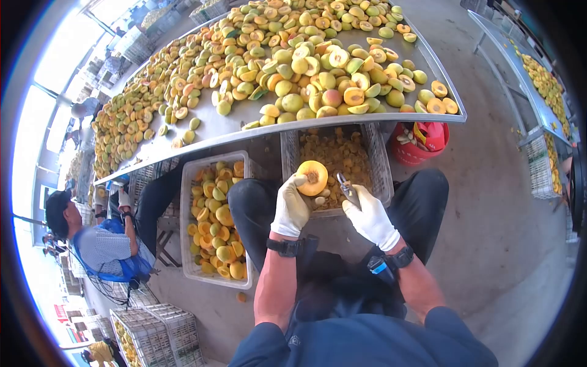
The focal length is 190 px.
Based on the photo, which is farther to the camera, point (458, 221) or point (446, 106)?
point (458, 221)

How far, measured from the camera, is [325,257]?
508 mm

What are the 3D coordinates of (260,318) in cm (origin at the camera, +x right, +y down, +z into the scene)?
(-8.0, 26.1, 30.6)

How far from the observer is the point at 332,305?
360 millimetres

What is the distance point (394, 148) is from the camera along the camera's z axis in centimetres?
75.0

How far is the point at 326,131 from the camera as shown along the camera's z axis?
0.881m

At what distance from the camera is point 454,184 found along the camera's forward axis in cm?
69.4

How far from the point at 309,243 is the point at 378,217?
0.517 feet

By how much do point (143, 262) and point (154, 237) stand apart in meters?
0.147

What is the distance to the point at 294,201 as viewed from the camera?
0.380m

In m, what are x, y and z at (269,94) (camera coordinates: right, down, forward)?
(-0.103, -0.321, 0.576)

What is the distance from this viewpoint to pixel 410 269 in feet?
0.982

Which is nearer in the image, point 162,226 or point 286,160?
point 286,160

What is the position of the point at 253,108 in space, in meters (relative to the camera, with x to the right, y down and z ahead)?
(-0.154, -0.269, 0.571)

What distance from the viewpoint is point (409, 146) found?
639 mm

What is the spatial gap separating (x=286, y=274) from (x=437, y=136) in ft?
2.164

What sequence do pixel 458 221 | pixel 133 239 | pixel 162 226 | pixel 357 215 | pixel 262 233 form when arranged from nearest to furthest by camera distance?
pixel 357 215 → pixel 262 233 → pixel 133 239 → pixel 458 221 → pixel 162 226

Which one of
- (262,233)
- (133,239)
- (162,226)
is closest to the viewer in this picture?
(262,233)

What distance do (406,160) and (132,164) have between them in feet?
4.380

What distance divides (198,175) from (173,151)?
215mm

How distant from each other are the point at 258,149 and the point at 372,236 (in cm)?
77.3

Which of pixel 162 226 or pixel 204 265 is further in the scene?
pixel 162 226

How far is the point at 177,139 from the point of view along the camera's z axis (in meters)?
0.588
